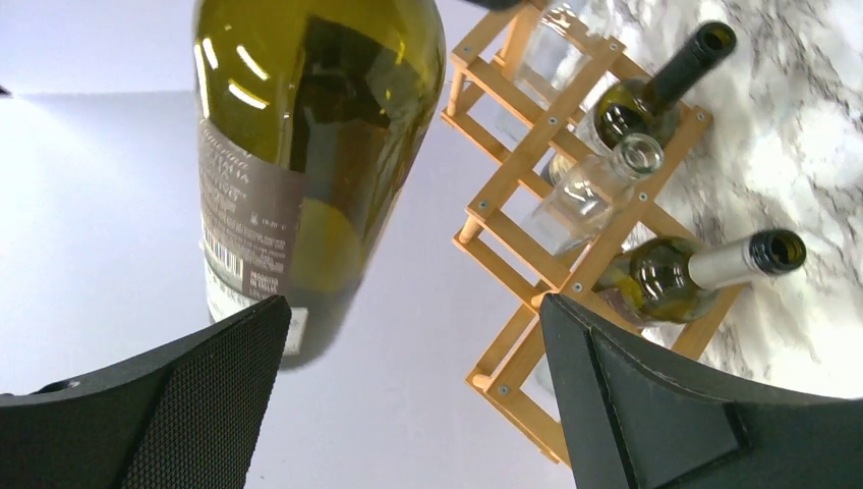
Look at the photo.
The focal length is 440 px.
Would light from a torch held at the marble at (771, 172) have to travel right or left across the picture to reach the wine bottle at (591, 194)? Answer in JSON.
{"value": "left"}
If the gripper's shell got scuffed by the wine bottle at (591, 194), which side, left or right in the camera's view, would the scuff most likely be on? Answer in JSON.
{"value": "right"}
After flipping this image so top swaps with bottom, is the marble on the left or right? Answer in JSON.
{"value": "right"}
